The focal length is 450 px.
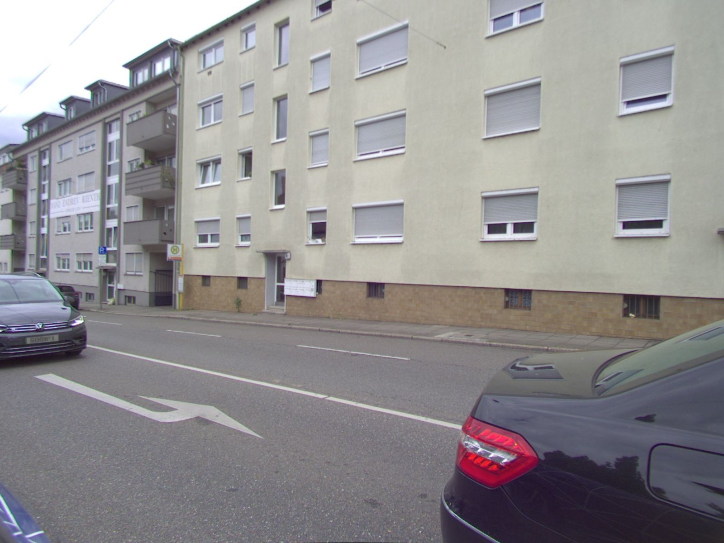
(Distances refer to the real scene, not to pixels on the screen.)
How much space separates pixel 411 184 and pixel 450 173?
139 centimetres

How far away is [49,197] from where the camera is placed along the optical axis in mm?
35854

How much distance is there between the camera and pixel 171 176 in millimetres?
23588

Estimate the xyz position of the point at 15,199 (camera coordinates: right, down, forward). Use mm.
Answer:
(-32458, -6564, 41854)

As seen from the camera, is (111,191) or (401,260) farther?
(111,191)

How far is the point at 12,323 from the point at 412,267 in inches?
407

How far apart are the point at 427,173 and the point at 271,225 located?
7533 millimetres

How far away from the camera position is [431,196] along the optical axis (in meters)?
14.2

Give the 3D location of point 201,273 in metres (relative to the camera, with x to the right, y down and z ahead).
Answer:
(-7.89, 0.07, 22.07)

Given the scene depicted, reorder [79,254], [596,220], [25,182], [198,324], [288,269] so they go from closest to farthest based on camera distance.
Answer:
[596,220] < [198,324] < [288,269] < [79,254] < [25,182]

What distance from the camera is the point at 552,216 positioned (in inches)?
472

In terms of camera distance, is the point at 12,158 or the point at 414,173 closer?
the point at 414,173

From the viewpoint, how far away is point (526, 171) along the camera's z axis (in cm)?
1240

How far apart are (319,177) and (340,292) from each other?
438cm

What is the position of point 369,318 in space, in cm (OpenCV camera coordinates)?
(28, 158, 1569)

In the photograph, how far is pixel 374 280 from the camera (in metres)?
15.5

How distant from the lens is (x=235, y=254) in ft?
67.1

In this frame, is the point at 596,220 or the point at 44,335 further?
the point at 596,220

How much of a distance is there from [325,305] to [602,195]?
32.3ft

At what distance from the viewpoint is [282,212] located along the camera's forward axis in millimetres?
18570

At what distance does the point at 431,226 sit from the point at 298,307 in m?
6.57

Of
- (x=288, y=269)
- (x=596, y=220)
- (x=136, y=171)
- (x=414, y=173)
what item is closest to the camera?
(x=596, y=220)

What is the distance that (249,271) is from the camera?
1978cm
